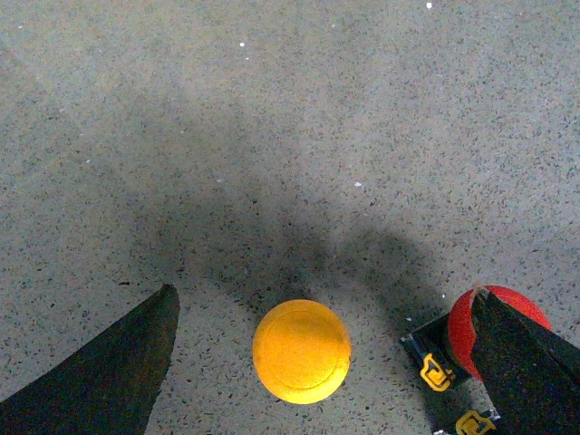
(1) Are my finger tips less than 2 centimetres off from the yellow button?
Options: No | Yes
Solution: No
